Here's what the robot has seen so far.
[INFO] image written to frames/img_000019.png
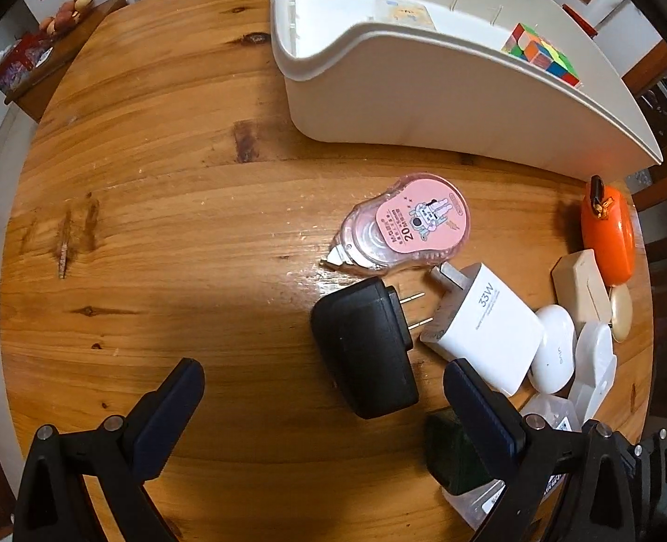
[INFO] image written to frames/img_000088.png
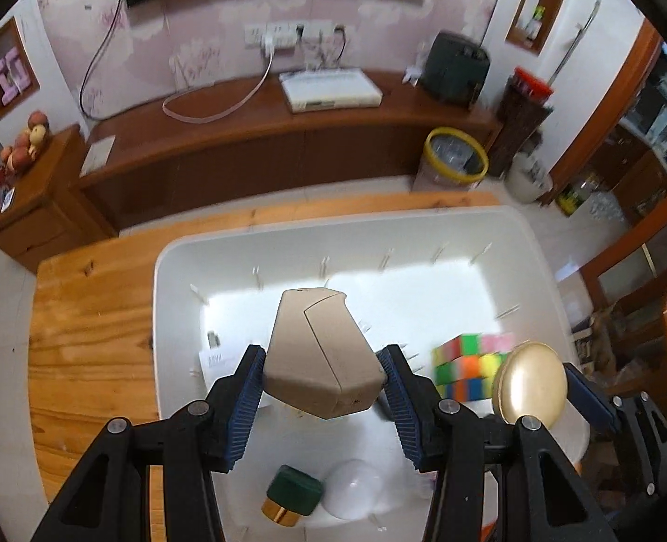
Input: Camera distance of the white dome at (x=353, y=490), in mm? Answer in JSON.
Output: {"result_mm": 184}
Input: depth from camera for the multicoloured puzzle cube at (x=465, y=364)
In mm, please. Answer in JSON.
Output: {"result_mm": 189}
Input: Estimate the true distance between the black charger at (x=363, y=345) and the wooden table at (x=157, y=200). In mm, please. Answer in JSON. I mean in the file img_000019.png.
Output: {"result_mm": 128}
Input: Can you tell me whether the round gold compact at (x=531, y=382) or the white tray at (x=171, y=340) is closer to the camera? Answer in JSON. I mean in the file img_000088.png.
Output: {"result": "round gold compact"}
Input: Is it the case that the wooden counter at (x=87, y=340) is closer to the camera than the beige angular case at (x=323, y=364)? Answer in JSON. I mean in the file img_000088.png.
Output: {"result": false}
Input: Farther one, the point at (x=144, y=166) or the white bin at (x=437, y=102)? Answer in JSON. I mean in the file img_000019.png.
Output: {"result": "point at (x=144, y=166)"}
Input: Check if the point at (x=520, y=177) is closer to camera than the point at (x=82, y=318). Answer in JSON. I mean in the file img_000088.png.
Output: {"result": false}
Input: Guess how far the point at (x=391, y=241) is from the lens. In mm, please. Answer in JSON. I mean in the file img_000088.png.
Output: {"result_mm": 232}
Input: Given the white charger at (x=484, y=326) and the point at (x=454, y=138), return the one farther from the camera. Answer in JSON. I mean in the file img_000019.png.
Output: {"result": "point at (x=454, y=138)"}
